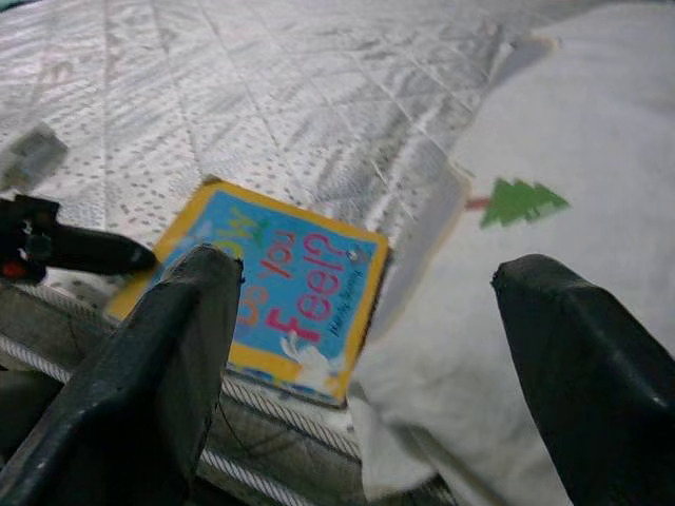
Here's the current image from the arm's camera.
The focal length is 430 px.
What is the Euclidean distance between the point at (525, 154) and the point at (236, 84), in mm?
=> 491 millimetres
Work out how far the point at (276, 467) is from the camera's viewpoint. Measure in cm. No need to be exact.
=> 29 centimetres
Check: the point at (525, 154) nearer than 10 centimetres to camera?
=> no
